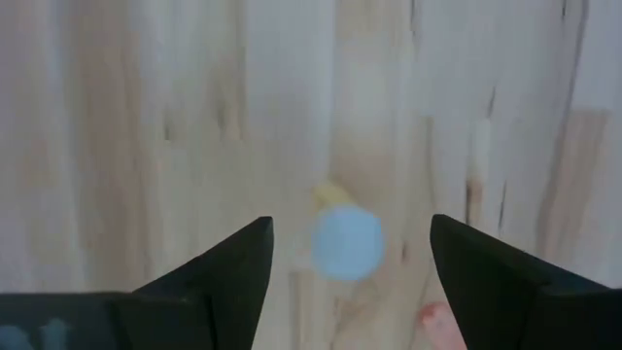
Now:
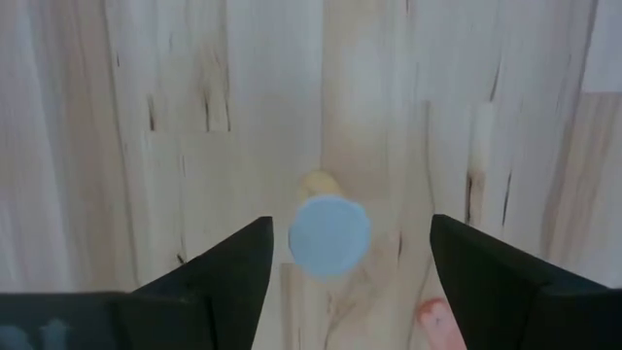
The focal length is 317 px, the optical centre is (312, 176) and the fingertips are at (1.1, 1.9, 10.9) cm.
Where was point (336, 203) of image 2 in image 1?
[347, 212]
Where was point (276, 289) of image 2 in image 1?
[286, 294]
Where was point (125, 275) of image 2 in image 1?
[138, 278]
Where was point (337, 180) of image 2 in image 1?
[346, 189]
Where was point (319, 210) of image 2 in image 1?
[330, 218]
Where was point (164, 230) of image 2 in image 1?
[177, 236]
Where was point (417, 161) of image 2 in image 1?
[420, 172]
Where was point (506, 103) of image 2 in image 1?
[503, 118]
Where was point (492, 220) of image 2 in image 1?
[489, 227]
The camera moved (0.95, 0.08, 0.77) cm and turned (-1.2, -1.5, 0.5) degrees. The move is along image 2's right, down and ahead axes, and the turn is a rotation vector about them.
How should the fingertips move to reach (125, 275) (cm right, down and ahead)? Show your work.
Same point in image 1: (138, 278)
Lens distortion: small
Corrected for the turn = (138, 278) rotated by (1.2, 1.5, -0.5) degrees = (151, 271)
Disparity in x = 151 - 125 = 26 px
Pixels from centre = 151 - 312 = -161 px
Depth = (focal length × move right - pixels from centre × move ahead) / disparity = (317 × 0.95 - (-161) × 0.77) / 26 = (301.15 - (-123.97)) / 26 = 425.12 / 26 = 16.4 cm
Right of the camera = (x - centre x) × depth / focal length = (125 - 312) × 16.4 / 317 = -9.7 cm
Down from the camera = (y - centre y) × depth / focal length = (275 - 176) × 16.4 / 317 = 5.1 cm
Offset = (right, down, depth) - fingertips = (-9.7, 5.1, 16.4) - (1.1, 1.9, 10.9) = (-10.8, 3.2, 5.5) cm
Between the fingers? no
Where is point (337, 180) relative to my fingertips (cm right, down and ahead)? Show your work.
Same point in image 1: (346, 189)
Lens distortion: small
Corrected for the turn = (346, 189) rotated by (1.2, 1.5, -0.5) degrees = (354, 182)
Disparity in x = 354 - 337 = 17 px
Pixels from centre = 354 - 312 = 42 px
Depth = (focal length × move right - pixels from centre × move ahead) / disparity = (317 × 0.95 - 42 × 0.77) / 17 = (301.15 - 32.34) / 17 = 268.81 / 17 = 15.8 cm
Right of the camera = (x - centre x) × depth / focal length = (337 - 312) × 15.8 / 317 = 1.2 cm
Down from the camera = (y - centre y) × depth / focal length = (180 - 176) × 15.8 / 317 = 0.2 cm
Offset = (right, down, depth) - fingertips = (1.2, 0.2, 15.8) - (1.1, 1.9, 10.9) = (0.1, -1.7, 4.9) cm
Between the fingers? no
